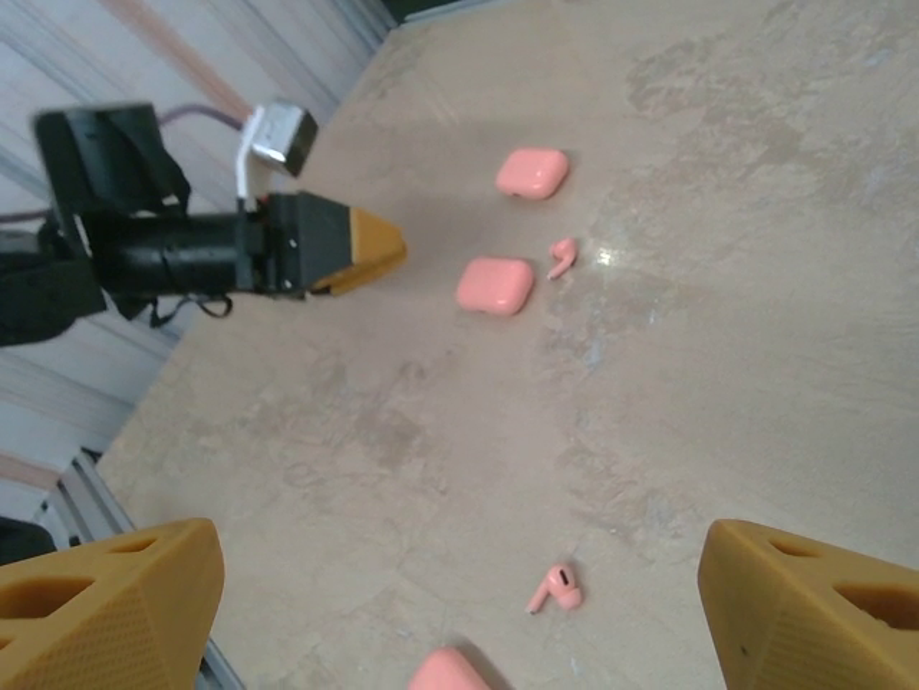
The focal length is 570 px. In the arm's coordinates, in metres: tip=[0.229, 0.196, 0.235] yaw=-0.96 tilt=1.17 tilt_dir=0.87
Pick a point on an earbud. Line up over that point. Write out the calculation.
Earbud: at (566, 247)
Going straight down, the gripper lands at: (727, 672)
Error right in the image ≈ -0.038 m
Error up in the image ≈ 0.266 m
Image right, in the arm's axes = (cos(yaw), sin(yaw)) = (cos(-0.96), sin(-0.96)) = (0.574, -0.819)
Image up, in the arm's axes = (-sin(yaw), cos(yaw)) = (0.819, 0.574)
Move = error right × image right + error up × image up = -0.038 × (0.574, -0.819) + 0.266 × (0.819, 0.574) = (0.196, 0.184) m
New position = tip + move = (0.229, 0.196) + (0.196, 0.184) = (0.425, 0.380) m
Length of the move = √(0.196² + 0.184²) = 0.269 m
Lined up before the move (within 0.02 m)? 0.269 ≥ 0.02, so no
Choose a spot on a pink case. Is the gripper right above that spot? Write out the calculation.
Pink case: at (532, 173)
Going straight down, the gripper lands at: (727, 672)
Error right in the image ≈ -0.053 m
Error up in the image ≈ 0.348 m
Image right, in the arm's axes = (cos(yaw), sin(yaw)) = (cos(-0.96), sin(-0.96)) = (0.574, -0.819)
Image up, in the arm's axes = (-sin(yaw), cos(yaw)) = (0.819, 0.574)
Move = error right × image right + error up × image up = -0.053 × (0.574, -0.819) + 0.348 × (0.819, 0.574) = (0.255, 0.243) m
New position = tip + move = (0.229, 0.196) + (0.255, 0.243) = (0.484, 0.439) m
Length of the move = √(0.255² + 0.243²) = 0.352 m
Lined up (within 0.02 m)? 0.352 ≥ 0.02, so no
